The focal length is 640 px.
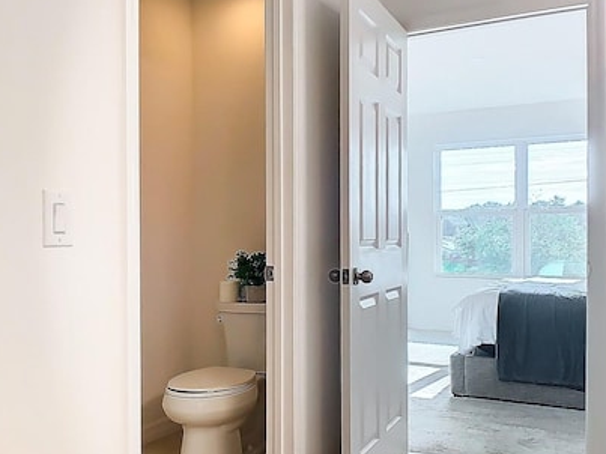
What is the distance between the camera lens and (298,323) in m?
2.33

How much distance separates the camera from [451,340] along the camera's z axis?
6.46 meters

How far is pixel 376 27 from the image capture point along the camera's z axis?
2.63 metres

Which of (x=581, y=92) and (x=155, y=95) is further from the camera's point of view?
(x=581, y=92)

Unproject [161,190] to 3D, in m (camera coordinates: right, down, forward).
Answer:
(-0.76, -0.20, 3.39)

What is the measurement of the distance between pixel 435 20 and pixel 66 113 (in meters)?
2.15

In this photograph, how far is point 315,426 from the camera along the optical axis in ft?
8.11

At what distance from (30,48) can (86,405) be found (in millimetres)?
780

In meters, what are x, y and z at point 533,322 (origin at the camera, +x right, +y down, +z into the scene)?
(1.46, 0.61, 4.11)

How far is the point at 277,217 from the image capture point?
2300 millimetres

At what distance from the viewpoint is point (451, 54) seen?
5006mm

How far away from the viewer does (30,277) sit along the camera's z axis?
1.28 meters

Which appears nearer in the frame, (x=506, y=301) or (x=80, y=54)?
(x=80, y=54)

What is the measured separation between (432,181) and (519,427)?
396cm

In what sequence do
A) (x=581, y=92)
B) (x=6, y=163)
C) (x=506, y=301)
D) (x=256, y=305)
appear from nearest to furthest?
(x=6, y=163), (x=256, y=305), (x=506, y=301), (x=581, y=92)

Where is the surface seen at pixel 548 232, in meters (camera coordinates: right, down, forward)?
(2.50, 0.06, 6.66)

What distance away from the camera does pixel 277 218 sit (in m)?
2.30

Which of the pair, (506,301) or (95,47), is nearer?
(95,47)

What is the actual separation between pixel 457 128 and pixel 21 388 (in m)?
6.39

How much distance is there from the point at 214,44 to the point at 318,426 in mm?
2160

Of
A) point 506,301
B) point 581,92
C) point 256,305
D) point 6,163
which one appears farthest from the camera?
point 581,92

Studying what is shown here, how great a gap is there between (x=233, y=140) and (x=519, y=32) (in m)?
2.25

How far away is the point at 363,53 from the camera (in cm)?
249
